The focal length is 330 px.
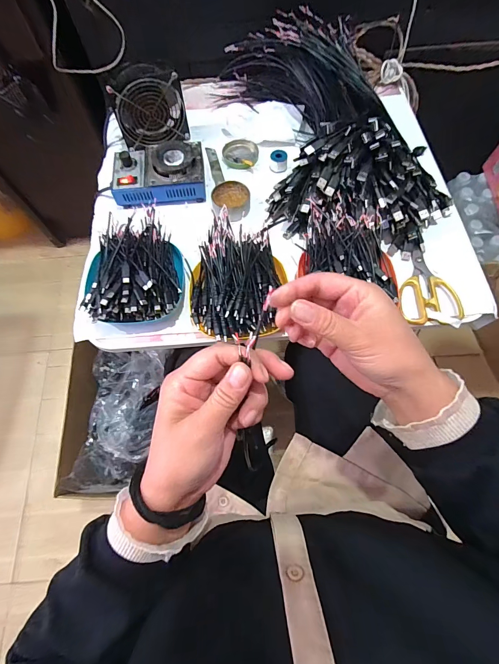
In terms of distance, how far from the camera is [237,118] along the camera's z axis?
0.62 meters

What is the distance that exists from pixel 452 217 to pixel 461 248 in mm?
53

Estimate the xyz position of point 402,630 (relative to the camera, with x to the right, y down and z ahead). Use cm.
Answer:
(9.1, 17.7, 19.7)

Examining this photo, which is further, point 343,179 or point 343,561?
point 343,179

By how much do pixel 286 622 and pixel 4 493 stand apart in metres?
0.97

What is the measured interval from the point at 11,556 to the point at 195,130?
3.509ft

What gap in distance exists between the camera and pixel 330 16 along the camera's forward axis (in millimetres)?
622

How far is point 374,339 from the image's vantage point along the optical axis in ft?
0.81

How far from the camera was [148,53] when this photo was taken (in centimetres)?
64.7

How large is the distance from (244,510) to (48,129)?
91.3cm

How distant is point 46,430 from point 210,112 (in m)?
0.92

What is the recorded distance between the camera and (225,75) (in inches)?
27.50

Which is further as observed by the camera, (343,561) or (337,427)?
(337,427)

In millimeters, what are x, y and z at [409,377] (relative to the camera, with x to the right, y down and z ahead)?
(122, 35, 252)

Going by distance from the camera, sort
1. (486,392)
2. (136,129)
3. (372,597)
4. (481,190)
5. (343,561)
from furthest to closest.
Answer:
(481,190), (486,392), (136,129), (343,561), (372,597)

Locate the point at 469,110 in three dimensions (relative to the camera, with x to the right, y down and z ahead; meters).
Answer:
(0.526, -0.532, 0.793)

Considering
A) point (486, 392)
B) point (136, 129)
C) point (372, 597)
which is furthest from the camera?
point (486, 392)

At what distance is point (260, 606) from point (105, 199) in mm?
605

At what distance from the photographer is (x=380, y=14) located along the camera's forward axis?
62.3 centimetres

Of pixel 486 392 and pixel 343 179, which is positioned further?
pixel 486 392

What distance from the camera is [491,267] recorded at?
766 millimetres

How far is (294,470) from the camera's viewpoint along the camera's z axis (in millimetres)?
450

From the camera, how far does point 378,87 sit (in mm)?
674
